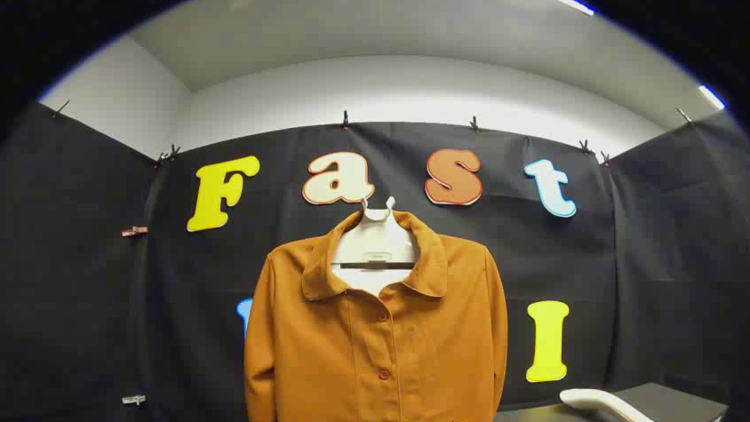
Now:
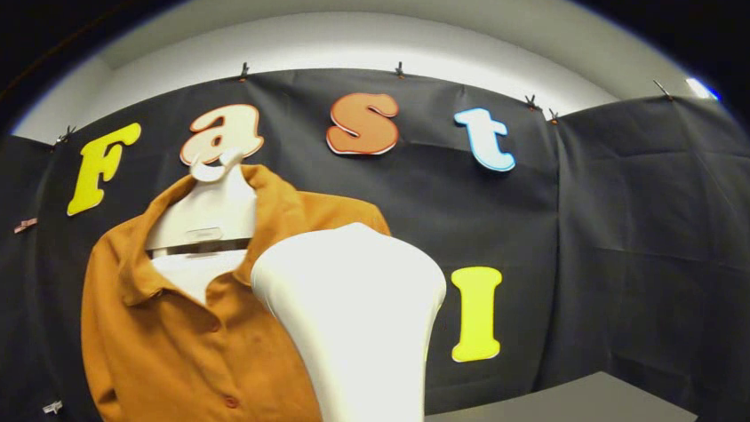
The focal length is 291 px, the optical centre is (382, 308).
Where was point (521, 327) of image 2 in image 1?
[585, 352]
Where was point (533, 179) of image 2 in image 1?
[593, 222]
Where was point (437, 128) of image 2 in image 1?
[512, 180]
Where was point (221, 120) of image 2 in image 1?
[335, 165]
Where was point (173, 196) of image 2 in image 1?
[346, 227]
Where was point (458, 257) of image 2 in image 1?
[533, 292]
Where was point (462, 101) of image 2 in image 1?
[529, 153]
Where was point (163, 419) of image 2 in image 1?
[317, 389]
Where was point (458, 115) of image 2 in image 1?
[527, 167]
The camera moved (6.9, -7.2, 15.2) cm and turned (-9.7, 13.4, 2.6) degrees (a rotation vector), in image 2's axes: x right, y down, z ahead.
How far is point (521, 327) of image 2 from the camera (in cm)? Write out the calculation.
Same point in image 1: (585, 352)
Lens distortion: too large to triangulate
Depth by eye ~ 93.8 cm
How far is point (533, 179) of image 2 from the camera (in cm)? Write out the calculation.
Same point in image 1: (593, 222)
Lens distortion: too large to triangulate
Depth by eye ~ 83.9 cm
